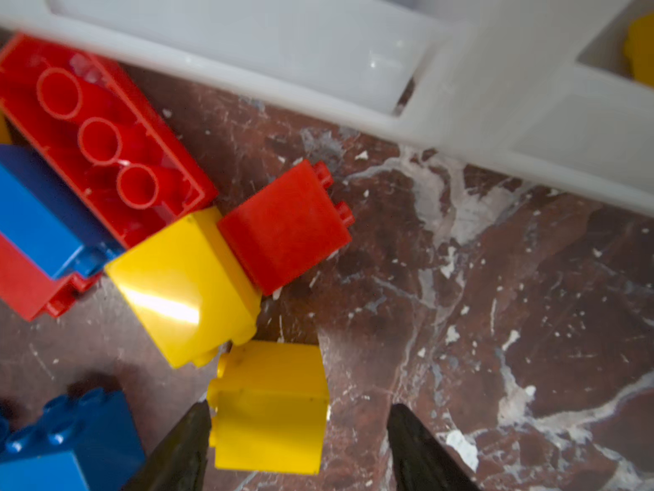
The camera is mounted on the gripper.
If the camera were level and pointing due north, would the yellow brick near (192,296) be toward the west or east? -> West
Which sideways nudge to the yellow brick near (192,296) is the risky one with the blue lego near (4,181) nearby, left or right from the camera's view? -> Left
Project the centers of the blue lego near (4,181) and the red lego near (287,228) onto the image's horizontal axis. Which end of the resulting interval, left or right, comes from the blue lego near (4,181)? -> Left
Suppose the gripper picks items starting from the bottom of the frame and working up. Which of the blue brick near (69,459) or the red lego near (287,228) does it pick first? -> The blue brick
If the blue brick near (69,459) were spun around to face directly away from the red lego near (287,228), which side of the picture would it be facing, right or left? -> Left
